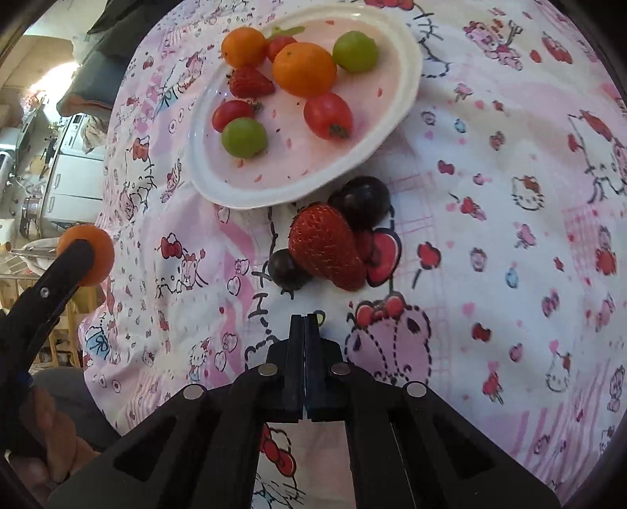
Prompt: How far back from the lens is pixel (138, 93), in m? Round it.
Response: 0.26m.

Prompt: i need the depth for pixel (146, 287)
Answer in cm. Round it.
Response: 22cm.

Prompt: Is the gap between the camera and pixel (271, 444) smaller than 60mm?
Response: No.

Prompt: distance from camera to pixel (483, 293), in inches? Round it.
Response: 3in.

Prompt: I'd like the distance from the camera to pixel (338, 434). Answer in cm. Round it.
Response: 10cm.

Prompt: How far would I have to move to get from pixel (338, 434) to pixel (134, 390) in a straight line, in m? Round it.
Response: 0.23m.

